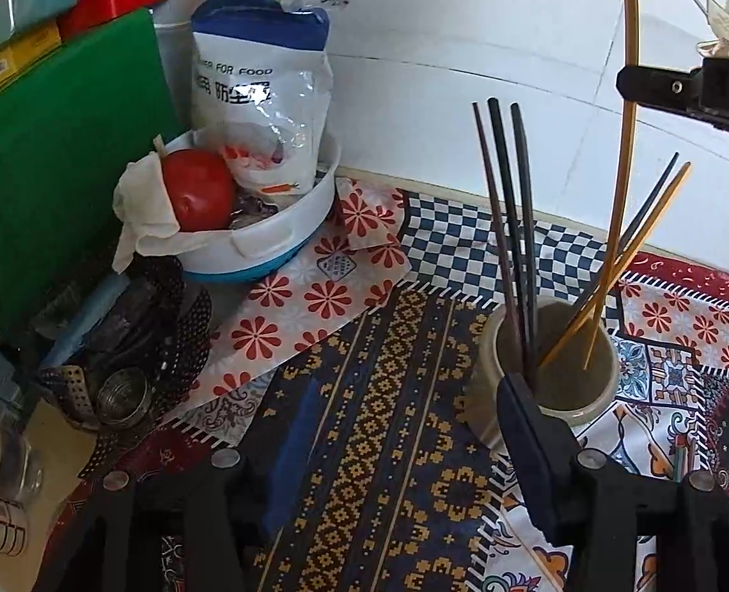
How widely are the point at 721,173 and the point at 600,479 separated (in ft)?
1.21

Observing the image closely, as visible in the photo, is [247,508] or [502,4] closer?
[247,508]

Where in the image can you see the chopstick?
(624,177)

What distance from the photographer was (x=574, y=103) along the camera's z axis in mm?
269

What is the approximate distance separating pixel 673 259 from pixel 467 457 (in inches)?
11.64

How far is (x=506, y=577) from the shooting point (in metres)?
0.21

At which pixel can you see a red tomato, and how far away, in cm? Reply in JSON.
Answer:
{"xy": [197, 187], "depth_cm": 27.2}

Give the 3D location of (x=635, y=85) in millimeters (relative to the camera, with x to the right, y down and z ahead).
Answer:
(119, -95, 126)

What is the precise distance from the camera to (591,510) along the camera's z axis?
0.06 meters

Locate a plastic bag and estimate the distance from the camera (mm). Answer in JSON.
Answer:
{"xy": [261, 76], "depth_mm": 222}

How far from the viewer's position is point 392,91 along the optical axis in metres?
0.33

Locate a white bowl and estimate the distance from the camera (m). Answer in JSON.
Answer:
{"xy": [280, 236], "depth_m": 0.278}

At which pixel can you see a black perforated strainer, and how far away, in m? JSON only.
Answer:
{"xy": [152, 319], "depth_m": 0.288}

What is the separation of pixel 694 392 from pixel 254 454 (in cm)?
39.8

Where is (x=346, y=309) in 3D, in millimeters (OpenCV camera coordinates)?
(-16, 12, 351)

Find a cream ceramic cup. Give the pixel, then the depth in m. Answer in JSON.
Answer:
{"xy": [548, 376], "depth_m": 0.247}

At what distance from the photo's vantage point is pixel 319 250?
1.260 feet

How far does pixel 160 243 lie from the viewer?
0.25m

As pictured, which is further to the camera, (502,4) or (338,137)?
(338,137)

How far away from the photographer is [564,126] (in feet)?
0.95

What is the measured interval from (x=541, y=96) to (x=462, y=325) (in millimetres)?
214

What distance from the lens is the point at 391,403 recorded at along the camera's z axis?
0.30 m
